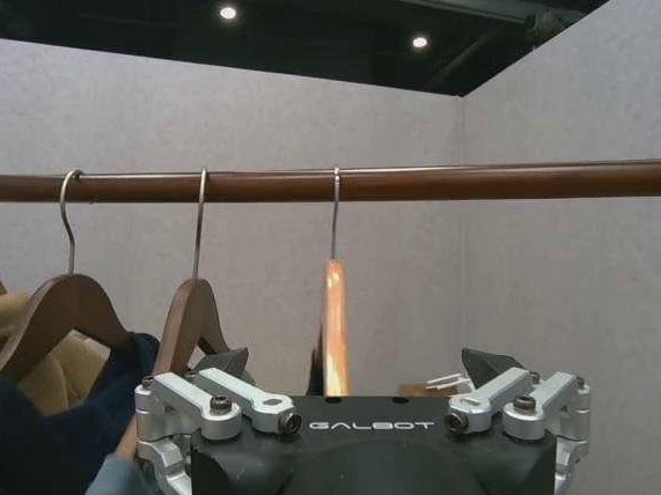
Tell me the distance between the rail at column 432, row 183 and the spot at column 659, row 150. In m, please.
1.18
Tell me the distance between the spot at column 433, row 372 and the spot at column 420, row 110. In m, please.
1.28
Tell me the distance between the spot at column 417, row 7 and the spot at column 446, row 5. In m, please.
0.23
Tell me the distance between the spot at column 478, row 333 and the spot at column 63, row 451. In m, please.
1.99
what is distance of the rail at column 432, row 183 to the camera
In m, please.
0.31
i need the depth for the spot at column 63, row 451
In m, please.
0.30
